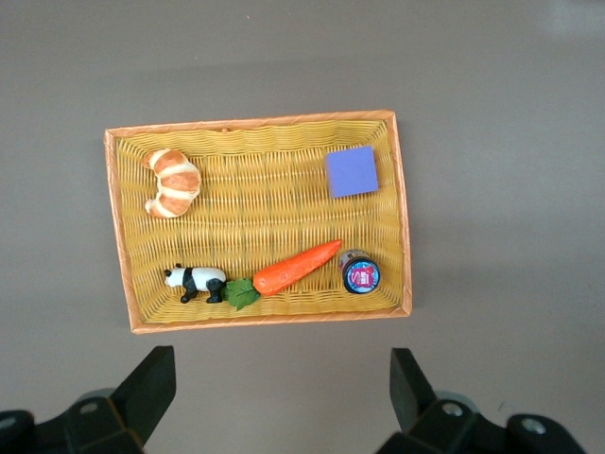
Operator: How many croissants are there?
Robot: There is one croissant.
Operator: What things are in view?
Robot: A wicker basket holds a croissant, a purple-blue block, a toy panda, a carrot and a small round container with a dark rim, with two black gripper fingers nearby.
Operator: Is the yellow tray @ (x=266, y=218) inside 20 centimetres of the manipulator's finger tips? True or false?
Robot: false
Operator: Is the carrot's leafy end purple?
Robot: No, the carrot's leafy end is green.
